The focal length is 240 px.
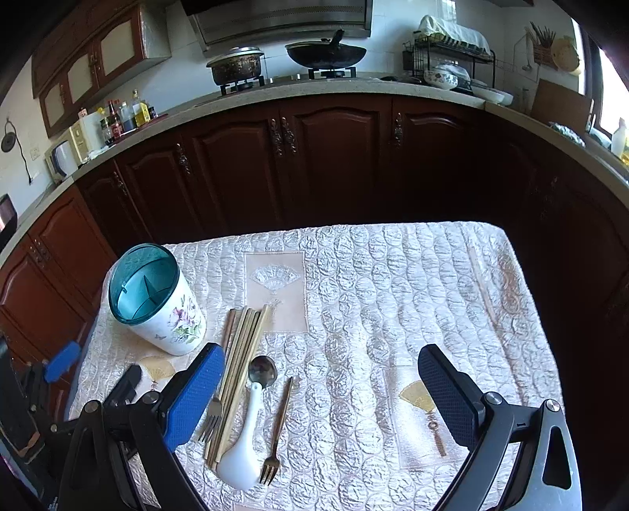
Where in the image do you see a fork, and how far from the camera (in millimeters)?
[212, 417], 255 millimeters

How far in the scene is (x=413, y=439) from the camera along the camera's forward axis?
0.22 meters

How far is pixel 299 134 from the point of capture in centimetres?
76.5

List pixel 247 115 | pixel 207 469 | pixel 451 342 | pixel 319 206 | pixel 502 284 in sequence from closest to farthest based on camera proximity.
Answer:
pixel 207 469 < pixel 451 342 < pixel 502 284 < pixel 247 115 < pixel 319 206

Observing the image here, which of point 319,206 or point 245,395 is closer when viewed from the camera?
point 245,395

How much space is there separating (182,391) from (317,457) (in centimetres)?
22.1

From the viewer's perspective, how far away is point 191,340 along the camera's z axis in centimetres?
31.8

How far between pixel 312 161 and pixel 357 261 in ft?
2.09

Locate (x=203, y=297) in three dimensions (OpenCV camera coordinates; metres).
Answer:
(-0.196, 0.031, 0.387)

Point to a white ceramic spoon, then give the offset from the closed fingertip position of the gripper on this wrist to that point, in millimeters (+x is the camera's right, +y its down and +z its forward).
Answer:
[244, 440], offset (-88, 158, 106)

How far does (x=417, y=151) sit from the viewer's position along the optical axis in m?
0.80

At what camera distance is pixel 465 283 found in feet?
1.13

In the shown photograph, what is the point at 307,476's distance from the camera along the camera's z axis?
203 mm

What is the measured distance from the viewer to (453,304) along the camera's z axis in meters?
0.33

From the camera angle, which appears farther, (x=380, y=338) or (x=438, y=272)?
(x=438, y=272)

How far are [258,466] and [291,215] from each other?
970mm

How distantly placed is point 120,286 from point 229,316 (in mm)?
184

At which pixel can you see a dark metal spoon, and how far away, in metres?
[262, 372], 0.284 metres

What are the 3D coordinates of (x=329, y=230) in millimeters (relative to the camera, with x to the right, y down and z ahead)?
(22, -80, 395)

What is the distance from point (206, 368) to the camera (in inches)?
3.74

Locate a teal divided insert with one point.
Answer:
(157,303)

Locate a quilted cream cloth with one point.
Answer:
(393, 295)
